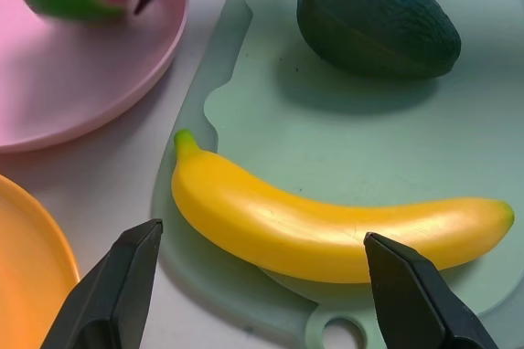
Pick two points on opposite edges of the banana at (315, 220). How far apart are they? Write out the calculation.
Physical size ~ 13.4 cm
Edges: (172, 188), (479, 257)
Apparent size = sqrt((479 - 172)**2 + (257 - 188)**2) = 315 px
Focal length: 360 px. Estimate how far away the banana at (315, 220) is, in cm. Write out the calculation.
Distance from the camera = focal length * physical size / apparent size = 360 * 13.4 / 315 = 15.3 cm
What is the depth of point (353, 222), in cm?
14.7
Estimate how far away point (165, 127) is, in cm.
20.9
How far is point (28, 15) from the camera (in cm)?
24.3
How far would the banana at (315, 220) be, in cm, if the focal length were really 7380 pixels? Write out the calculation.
Distance from the camera = focal length * physical size / apparent size = 7380 * 13.4 / 315 = 313.9 cm
